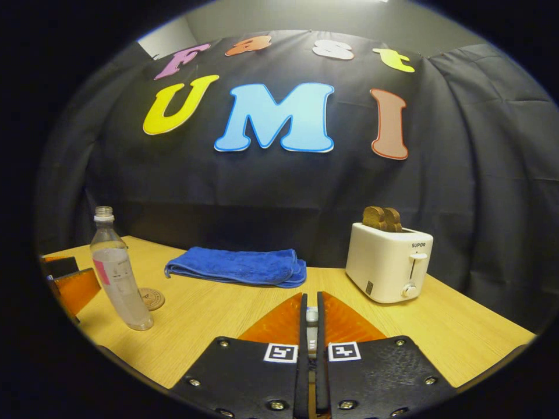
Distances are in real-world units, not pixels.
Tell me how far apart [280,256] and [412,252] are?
0.341 m

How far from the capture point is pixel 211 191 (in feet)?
1.779

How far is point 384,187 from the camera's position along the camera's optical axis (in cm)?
50.0

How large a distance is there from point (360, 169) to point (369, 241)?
26.9 cm

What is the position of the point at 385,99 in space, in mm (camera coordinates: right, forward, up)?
(358, 482, 462)

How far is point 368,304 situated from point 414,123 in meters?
0.683

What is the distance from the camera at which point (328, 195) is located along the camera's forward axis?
51.3cm

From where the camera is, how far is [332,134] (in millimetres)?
503

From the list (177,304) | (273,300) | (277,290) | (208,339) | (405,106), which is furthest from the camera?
(405,106)

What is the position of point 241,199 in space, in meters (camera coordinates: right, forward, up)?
(-0.110, 0.536, 0.032)

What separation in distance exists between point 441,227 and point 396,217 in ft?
0.975

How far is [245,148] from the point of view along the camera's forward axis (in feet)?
1.713

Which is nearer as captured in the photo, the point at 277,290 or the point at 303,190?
the point at 277,290

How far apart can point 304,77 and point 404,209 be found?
636mm

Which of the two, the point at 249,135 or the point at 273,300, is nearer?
the point at 273,300

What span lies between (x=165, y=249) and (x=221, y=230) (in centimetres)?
24.9

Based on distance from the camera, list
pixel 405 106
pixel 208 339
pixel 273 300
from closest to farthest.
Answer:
pixel 208 339 → pixel 273 300 → pixel 405 106

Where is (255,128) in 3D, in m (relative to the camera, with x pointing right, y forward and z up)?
(-0.082, 0.519, 0.280)

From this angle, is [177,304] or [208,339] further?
[177,304]

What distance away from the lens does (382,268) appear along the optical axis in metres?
0.287

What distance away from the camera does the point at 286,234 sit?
53.5 centimetres

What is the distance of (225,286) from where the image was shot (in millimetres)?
379

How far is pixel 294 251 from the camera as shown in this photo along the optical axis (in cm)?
53.2
